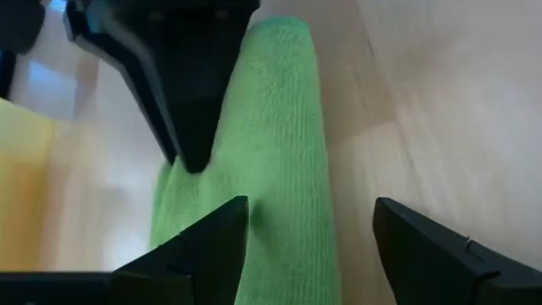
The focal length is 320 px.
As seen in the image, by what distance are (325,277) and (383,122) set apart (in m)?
0.06

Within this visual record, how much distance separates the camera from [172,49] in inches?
5.12

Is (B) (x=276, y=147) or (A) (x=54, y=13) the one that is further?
(A) (x=54, y=13)

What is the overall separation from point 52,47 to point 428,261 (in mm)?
511

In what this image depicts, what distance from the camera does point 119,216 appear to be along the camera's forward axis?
0.719 feet

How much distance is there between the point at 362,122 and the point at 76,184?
254 millimetres

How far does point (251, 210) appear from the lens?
0.12 m

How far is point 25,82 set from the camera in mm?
469

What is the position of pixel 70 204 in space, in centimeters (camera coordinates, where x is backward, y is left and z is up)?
(-27.4, 16.8, -4.4)

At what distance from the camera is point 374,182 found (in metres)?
0.11

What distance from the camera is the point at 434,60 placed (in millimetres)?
111

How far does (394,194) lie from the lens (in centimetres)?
10.8

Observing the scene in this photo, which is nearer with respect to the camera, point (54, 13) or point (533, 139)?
point (533, 139)

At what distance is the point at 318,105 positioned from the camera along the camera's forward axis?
0.12m

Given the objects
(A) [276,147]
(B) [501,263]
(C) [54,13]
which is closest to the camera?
(B) [501,263]

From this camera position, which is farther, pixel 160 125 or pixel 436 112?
pixel 160 125

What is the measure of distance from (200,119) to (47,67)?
1.274 ft

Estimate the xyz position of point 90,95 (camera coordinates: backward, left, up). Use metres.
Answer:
(-0.305, 0.168, 0.053)

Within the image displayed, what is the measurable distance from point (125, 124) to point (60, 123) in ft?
0.47

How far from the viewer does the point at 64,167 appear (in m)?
0.30

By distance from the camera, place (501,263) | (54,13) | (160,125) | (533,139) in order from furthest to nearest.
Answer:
(54,13)
(160,125)
(533,139)
(501,263)

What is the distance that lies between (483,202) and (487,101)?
3.2 centimetres

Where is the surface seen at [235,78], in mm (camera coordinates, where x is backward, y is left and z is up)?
(-138, 15, 31)
